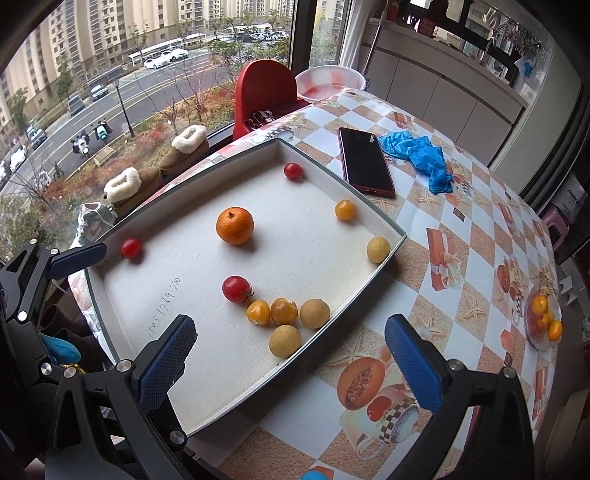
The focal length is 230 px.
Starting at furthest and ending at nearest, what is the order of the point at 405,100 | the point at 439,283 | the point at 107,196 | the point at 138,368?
the point at 405,100 → the point at 107,196 → the point at 439,283 → the point at 138,368

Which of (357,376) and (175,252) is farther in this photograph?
(175,252)

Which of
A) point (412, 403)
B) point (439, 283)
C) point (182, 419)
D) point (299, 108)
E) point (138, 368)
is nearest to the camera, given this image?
point (138, 368)

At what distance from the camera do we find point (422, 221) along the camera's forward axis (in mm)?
276

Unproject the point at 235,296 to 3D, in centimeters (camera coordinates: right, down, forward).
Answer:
(-4.6, 3.7, 18.6)

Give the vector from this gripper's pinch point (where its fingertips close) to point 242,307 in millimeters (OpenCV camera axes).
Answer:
(-44, 13, 69)

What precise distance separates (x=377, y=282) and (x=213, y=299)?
166 millimetres

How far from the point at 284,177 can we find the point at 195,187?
4.48 inches

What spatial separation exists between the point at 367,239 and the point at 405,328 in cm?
17.1

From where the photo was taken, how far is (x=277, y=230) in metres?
0.244

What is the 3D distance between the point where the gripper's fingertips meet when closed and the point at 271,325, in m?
0.072

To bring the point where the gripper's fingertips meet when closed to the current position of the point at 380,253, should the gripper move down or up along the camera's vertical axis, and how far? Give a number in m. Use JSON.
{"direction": "up", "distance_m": 0.035}

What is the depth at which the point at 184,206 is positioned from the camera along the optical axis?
9.79 inches

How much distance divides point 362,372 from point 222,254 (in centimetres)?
17.8

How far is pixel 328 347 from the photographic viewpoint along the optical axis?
19.1cm

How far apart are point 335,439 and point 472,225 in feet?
1.209

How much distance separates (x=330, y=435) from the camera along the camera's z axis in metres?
0.148

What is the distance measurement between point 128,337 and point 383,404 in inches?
9.92

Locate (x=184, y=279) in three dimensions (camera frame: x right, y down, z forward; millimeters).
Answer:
(-102, 26, 204)

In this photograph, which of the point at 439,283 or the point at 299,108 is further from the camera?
the point at 299,108

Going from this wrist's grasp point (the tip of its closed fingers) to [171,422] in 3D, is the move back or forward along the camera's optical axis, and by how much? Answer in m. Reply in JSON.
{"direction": "back", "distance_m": 0.059}

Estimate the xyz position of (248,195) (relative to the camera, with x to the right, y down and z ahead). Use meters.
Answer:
(-0.049, -0.068, 0.266)

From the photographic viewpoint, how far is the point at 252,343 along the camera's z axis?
18.3cm

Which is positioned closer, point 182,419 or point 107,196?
point 182,419

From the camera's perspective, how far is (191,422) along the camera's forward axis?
14.1 centimetres

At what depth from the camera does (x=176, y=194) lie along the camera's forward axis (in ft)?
0.765

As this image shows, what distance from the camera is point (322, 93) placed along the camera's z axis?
42.08 inches
